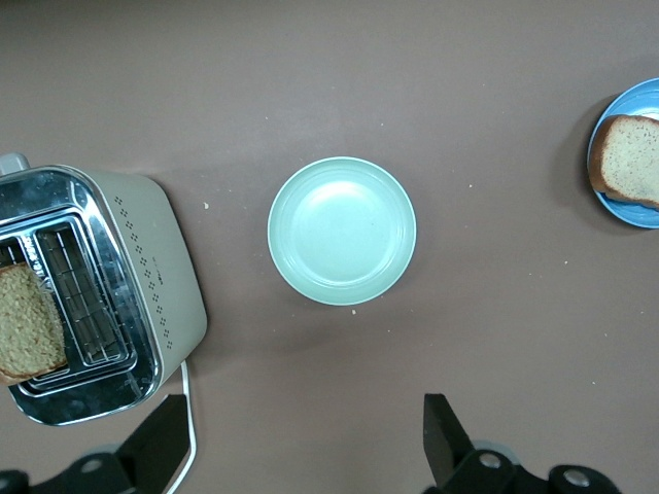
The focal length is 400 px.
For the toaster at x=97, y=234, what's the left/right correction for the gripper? 0.210 m to the left
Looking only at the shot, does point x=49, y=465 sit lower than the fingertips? yes
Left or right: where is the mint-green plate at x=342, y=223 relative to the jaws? right
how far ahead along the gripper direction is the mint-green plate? 0.392 m
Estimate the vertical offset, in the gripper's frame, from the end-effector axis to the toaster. 0.060 m up
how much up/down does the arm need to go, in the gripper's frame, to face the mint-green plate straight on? 0.066 m up
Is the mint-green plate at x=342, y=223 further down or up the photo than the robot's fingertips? up
